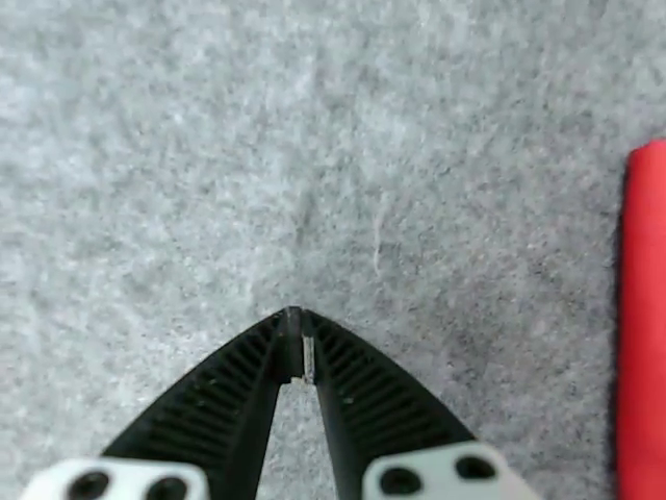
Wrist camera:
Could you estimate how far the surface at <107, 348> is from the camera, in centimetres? 12.3 centimetres
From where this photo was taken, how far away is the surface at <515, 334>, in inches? 5.1 inches
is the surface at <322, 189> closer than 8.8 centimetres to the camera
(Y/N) N
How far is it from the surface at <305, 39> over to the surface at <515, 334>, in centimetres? 9.4 centimetres
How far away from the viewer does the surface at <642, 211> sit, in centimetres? 11.8 centimetres
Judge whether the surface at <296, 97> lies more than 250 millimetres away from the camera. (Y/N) N
